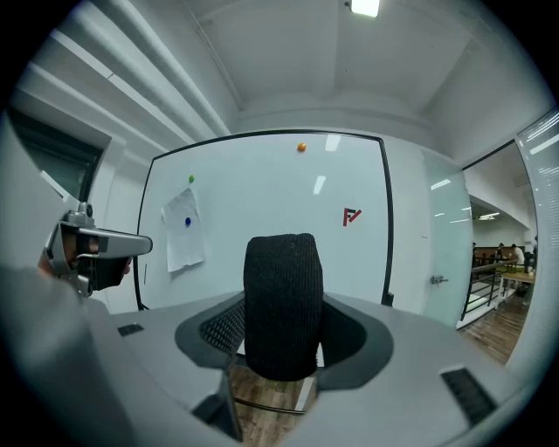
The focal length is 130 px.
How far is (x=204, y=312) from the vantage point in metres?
0.062

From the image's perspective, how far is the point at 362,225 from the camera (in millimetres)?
376

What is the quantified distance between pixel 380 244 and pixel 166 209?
2.830 ft

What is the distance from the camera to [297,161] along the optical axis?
16.84 inches

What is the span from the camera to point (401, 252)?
925 mm

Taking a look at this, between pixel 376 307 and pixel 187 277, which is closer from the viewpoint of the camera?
pixel 376 307

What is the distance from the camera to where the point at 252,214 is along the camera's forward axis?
0.431 metres

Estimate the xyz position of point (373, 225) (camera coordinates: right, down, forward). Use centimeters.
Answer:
(29.1, -0.1, 37.0)

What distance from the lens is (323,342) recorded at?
0.078 meters

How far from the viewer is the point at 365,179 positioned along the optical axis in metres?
0.387

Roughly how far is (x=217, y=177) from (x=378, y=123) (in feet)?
6.661

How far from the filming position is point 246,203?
1.438 feet

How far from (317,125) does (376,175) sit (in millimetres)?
1412

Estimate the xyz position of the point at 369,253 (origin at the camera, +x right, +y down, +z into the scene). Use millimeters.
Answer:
(273, 87, 364)

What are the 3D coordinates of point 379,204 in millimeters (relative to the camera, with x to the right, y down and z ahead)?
(321, -70, 373)

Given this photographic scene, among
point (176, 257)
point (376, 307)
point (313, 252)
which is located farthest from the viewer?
point (176, 257)

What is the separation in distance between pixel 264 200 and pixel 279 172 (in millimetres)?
111

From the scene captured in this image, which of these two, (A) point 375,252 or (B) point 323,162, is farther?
(B) point 323,162

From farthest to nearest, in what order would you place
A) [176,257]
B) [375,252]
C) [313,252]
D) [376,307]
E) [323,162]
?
[176,257]
[323,162]
[375,252]
[313,252]
[376,307]

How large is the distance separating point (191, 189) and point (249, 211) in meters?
0.270

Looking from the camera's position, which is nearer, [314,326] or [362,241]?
[314,326]

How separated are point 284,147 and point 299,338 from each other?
51.8 centimetres

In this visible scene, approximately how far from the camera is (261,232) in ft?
1.378
